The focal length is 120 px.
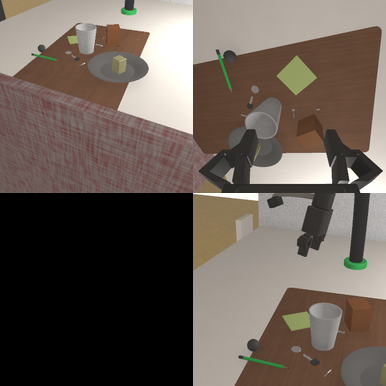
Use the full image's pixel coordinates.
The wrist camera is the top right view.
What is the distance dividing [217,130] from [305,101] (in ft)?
1.20

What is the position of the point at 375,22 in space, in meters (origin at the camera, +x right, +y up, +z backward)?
(0.180, 0.154, -0.241)

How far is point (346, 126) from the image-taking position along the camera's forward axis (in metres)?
0.36

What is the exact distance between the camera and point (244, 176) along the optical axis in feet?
0.31

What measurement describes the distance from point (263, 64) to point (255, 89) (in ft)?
0.26

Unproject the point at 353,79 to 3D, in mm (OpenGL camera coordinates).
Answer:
(165, 44, -295)

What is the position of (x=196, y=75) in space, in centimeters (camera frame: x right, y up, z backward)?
(-28.6, 6.6, -36.5)

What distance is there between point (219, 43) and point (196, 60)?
99 mm

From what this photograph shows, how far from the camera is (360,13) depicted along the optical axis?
239 mm

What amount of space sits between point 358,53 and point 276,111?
240 millimetres

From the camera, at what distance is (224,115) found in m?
0.42

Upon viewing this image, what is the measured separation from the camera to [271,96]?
35.5 centimetres

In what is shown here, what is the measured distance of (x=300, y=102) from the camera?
0.35 metres

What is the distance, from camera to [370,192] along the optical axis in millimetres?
477

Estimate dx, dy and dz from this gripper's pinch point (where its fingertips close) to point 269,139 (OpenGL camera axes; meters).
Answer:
(-0.074, -0.115, -0.294)

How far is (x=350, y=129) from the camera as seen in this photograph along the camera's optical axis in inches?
14.17

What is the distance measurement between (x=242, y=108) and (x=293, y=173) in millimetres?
361

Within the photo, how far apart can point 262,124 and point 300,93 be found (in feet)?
0.46

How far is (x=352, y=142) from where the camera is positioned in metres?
0.38
